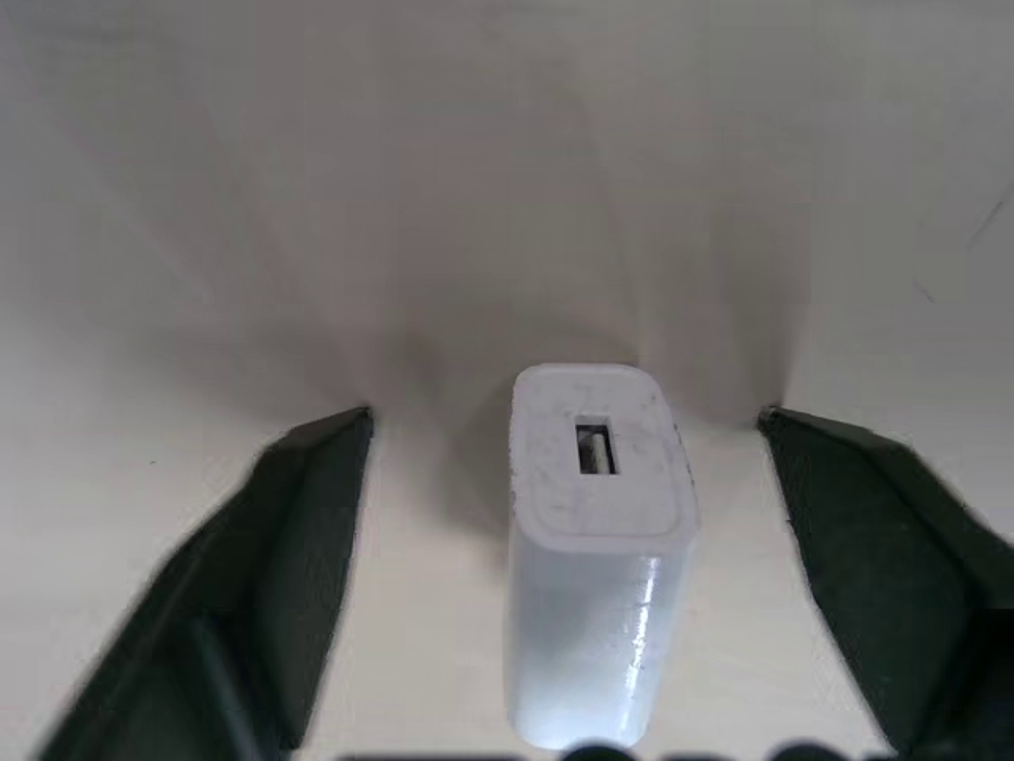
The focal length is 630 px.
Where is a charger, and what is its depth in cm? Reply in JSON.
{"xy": [601, 547], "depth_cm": 7.5}
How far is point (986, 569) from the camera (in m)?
0.06
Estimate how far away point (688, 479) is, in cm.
8.1
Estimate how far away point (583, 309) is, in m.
0.09
